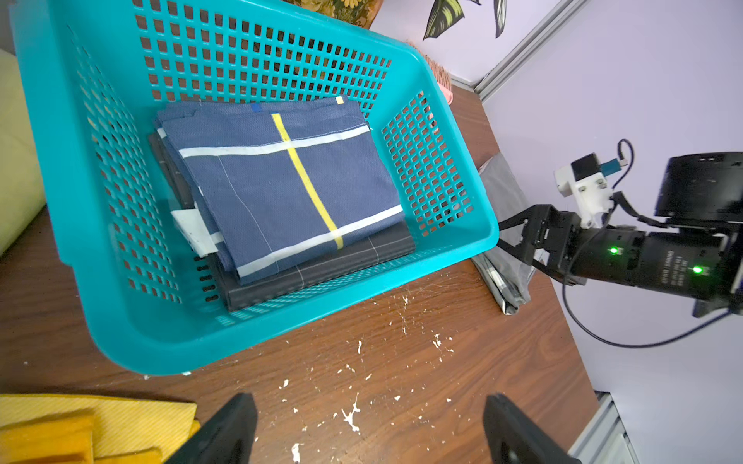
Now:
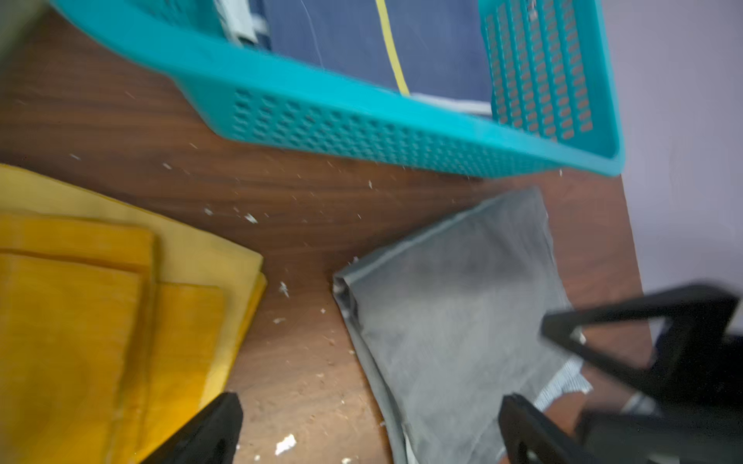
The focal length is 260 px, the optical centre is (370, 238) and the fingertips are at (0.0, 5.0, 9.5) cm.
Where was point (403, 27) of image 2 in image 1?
[322, 178]
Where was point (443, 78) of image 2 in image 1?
[360, 201]
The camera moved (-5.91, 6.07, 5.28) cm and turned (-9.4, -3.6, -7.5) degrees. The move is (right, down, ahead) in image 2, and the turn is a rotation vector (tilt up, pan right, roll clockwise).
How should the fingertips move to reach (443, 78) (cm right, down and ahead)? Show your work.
Same point in image 1: (360, 201)
Lens distortion: small
Without the rotation = (360, 201) rotated by (9.4, 3.6, 7.5) degrees = (384, 156)
Disparity in y = 156 - 78 = 78 px
Pixels from centre = 156 - 238 = -82 px
Depth = (focal length × move down - pixels from centre × move ahead) / disparity = (260 × 6.07 - (-82) × 5.28) / 78 = (1578.2 - (-432.96)) / 78 = 2011.16 / 78 = 25.8 cm
Right of the camera ≈ 7.2 cm
Down from the camera ≈ -14.9 cm
Offset = (right, down, depth) - fingertips = (7.2, -14.9, 25.8) - (0.0, 5.0, 9.5) = (7.2, -19.9, 16.3) cm
Between the fingers? no
